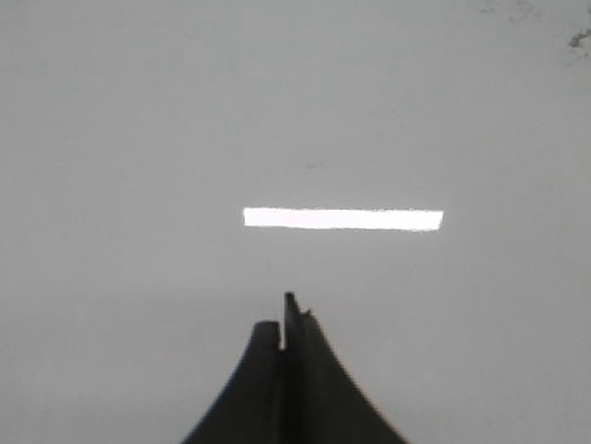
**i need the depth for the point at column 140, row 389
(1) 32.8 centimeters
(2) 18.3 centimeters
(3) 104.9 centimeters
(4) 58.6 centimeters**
(1) 32.8 centimeters

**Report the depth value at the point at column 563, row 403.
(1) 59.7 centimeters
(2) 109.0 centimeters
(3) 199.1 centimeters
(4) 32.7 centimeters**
(4) 32.7 centimeters

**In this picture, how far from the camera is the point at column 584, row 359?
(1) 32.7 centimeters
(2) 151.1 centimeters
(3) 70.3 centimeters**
(1) 32.7 centimeters

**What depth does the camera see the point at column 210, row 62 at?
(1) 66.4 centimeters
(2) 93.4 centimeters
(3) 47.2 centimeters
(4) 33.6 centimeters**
(4) 33.6 centimeters

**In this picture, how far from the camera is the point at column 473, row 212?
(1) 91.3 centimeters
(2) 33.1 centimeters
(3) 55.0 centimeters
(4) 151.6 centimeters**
(2) 33.1 centimeters

